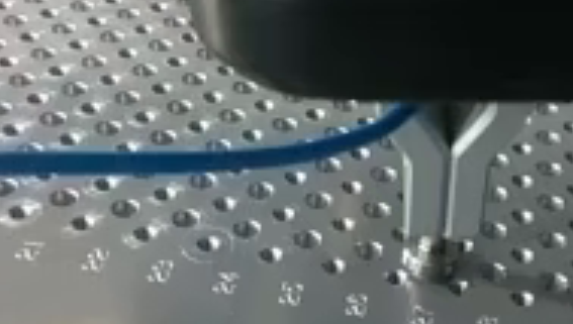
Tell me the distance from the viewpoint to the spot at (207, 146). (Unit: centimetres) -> 33.4 cm
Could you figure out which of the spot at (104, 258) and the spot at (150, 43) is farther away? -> the spot at (150, 43)
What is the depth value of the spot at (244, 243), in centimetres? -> 29.4 cm
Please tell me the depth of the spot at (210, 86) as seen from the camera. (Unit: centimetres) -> 36.4 cm
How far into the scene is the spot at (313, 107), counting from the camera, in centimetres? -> 35.6 cm
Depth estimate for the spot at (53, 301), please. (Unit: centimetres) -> 27.1 cm
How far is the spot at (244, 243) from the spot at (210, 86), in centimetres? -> 9.1 cm
